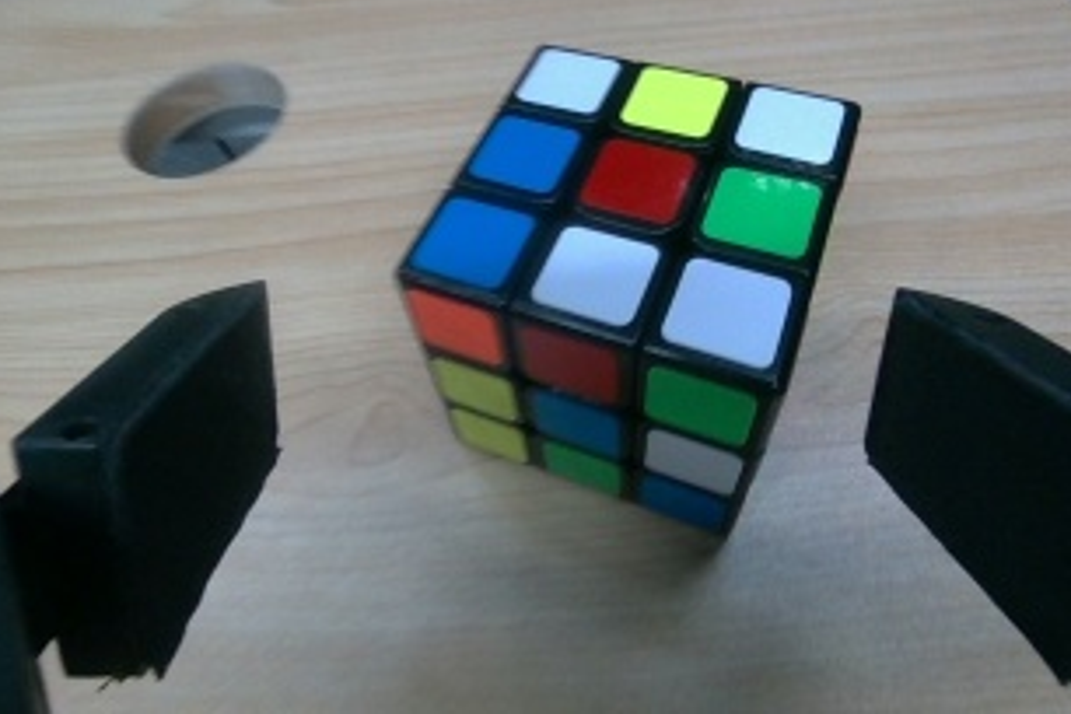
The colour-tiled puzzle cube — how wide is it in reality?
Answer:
55 millimeters
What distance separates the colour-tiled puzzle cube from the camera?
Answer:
107 millimeters
